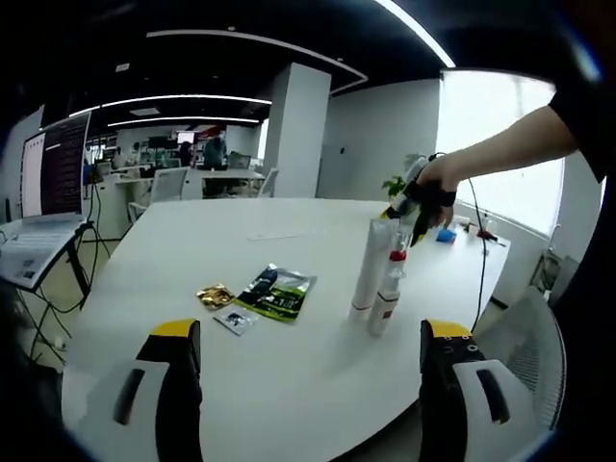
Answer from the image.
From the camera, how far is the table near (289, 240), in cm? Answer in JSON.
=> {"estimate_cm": 64.6}
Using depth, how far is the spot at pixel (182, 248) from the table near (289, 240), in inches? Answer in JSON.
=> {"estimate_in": 13.0}
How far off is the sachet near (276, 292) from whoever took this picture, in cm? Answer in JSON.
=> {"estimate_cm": 38.2}
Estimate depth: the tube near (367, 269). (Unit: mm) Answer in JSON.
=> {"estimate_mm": 301}
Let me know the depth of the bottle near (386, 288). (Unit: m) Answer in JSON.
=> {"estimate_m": 0.273}
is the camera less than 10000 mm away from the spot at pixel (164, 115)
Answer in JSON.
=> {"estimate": true}
